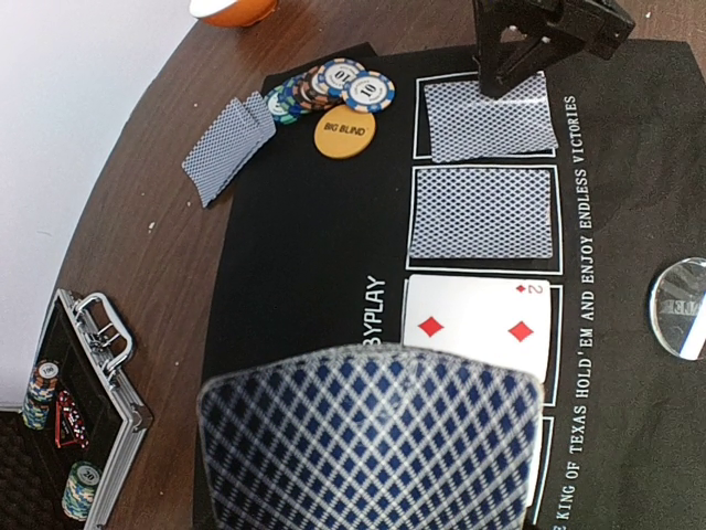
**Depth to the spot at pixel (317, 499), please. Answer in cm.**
5.7 cm

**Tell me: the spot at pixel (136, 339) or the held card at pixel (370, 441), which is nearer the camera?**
The held card at pixel (370, 441)

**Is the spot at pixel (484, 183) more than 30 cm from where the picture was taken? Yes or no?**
No

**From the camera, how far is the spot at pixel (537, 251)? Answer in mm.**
200 mm

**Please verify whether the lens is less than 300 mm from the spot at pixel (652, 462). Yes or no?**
Yes

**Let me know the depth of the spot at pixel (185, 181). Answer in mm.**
321 mm

